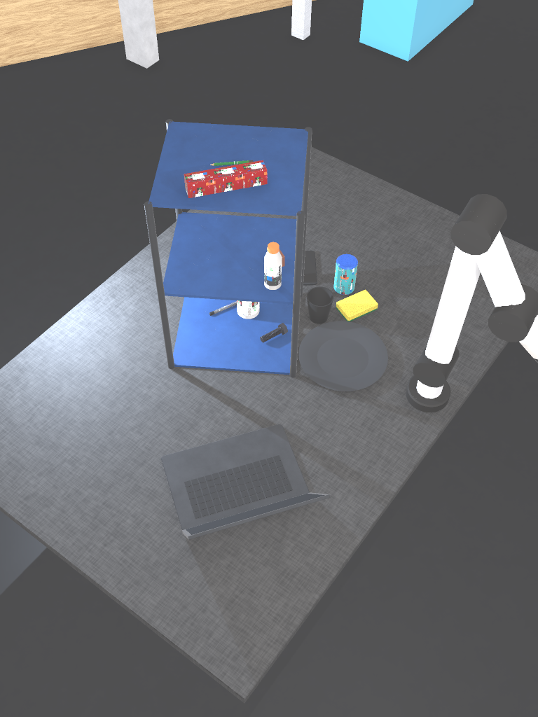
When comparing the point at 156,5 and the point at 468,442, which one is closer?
the point at 468,442

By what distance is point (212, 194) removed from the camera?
195.3cm

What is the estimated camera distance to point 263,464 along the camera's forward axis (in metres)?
2.21

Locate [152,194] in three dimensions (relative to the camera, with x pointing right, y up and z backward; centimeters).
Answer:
(-27.5, 38.7, -195.1)

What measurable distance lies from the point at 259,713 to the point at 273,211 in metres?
1.55

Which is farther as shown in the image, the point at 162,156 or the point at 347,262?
the point at 347,262

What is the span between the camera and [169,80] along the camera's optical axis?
179.43 inches

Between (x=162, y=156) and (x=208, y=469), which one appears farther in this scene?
(x=208, y=469)

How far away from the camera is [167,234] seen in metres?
2.76

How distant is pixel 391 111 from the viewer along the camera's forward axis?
4.39 m

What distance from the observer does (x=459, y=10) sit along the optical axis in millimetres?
4932

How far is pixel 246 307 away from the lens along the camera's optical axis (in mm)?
2486

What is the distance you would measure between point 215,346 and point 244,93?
8.088 feet

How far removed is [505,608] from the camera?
2.73 metres

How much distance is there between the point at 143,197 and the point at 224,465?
210.7 centimetres

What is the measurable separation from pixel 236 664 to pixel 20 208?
2694mm

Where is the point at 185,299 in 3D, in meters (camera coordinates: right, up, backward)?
(-0.258, 0.184, -2.574)
